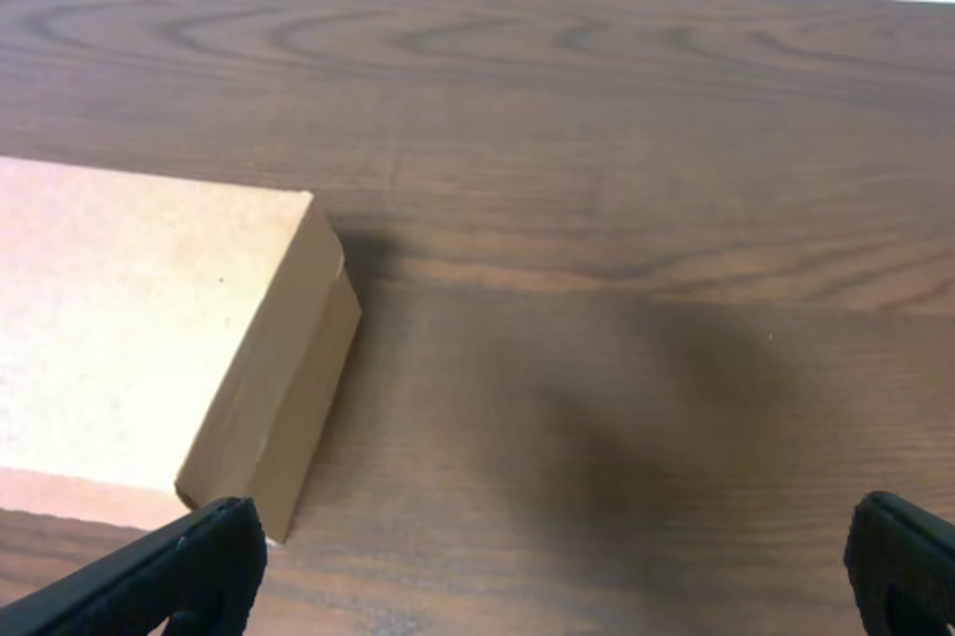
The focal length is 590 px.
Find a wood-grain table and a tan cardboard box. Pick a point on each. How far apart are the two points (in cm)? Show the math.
Wood-grain table: at (728, 273), depth ~ 36.9 cm
Tan cardboard box: at (113, 311), depth ~ 22.0 cm
Offset in the image plane ~ 28.1 cm
Depth offset = 36.9 - 22.0 = 14.9 cm
Straight-line distance = sqrt(offset in the image plane**2 + depth offset**2) = sqrt(28.1**2 + 14.9**2) = 31.8 cm
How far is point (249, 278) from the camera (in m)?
0.23
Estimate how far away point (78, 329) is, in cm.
21.6
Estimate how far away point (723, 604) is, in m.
0.27
